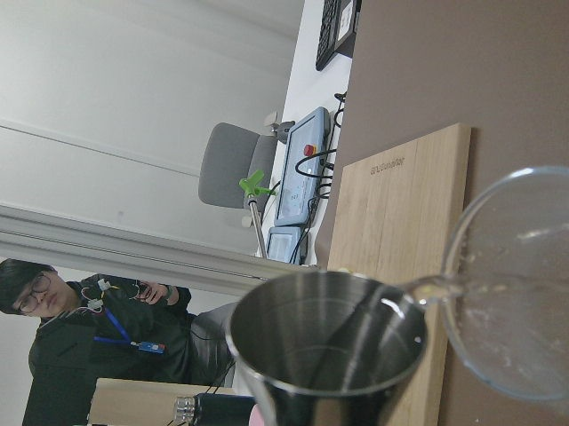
In this photo, of the spot at [226, 117] and the spot at [7, 130], the one closer to the camera is the spot at [7, 130].
The photo places the spot at [84, 62] at a depth of 7.7 ft.
The distance from the camera to the spot at [312, 98] is 3.8 ft.
The spot at [99, 68] appears at a camera distance of 7.7 ft.
The estimated depth of the spot at [141, 146] from the camera is 7.9 ft.
